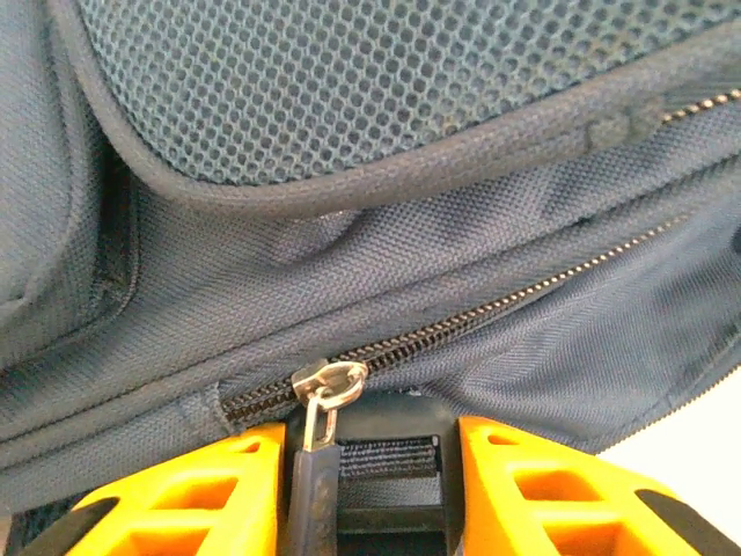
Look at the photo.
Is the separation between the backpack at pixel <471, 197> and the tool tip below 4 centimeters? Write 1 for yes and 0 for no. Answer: 0
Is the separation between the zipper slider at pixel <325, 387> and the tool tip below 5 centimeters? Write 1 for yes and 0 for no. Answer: 1
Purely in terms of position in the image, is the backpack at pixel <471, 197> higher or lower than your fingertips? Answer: higher
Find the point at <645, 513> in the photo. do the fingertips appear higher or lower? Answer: higher
